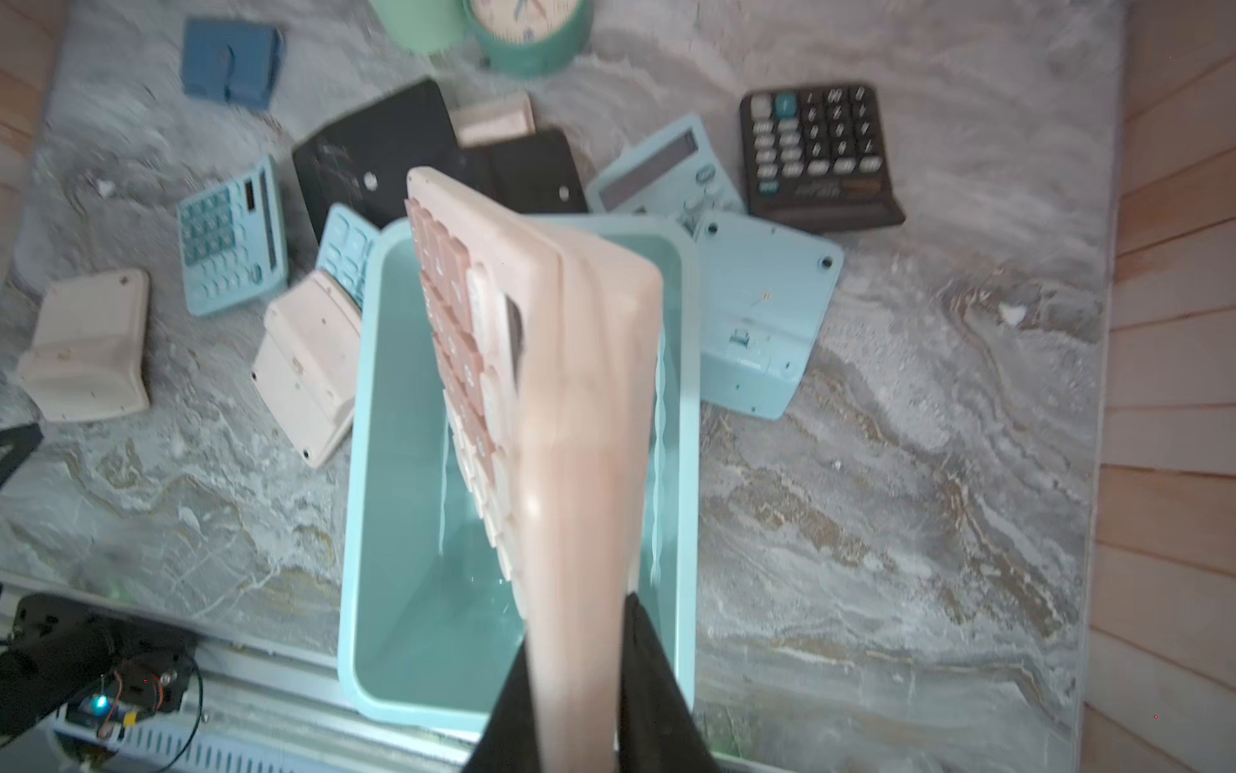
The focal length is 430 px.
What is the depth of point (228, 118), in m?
0.48
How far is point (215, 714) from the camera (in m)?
0.42
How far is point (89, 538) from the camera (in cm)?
45.1
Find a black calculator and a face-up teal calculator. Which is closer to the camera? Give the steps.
Black calculator: at (813, 138), depth ≈ 39.0 cm
Face-up teal calculator: at (234, 248), depth ≈ 44.2 cm
Compare the depths: 39.0 < 44.2
Closer to the camera: black calculator
